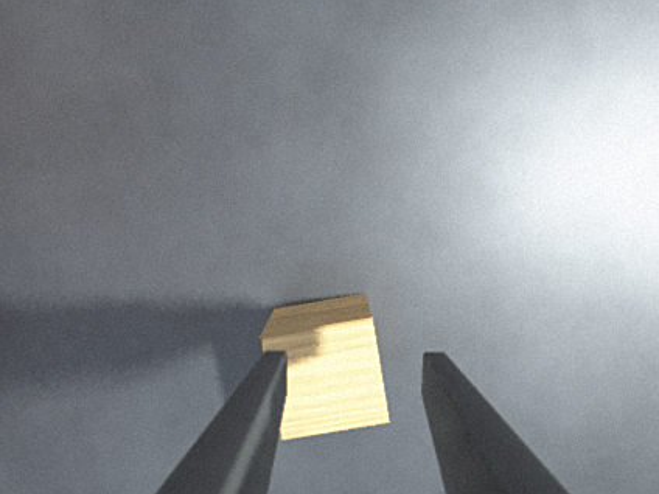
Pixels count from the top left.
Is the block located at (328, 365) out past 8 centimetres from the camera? yes
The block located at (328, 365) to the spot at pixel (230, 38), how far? 14.7 centimetres
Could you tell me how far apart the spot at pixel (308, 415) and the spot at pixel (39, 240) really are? 14.9 centimetres
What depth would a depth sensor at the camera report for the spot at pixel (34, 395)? 24.2 centimetres
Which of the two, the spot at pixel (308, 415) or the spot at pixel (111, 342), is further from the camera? the spot at pixel (111, 342)
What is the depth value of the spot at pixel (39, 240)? 23.2 centimetres
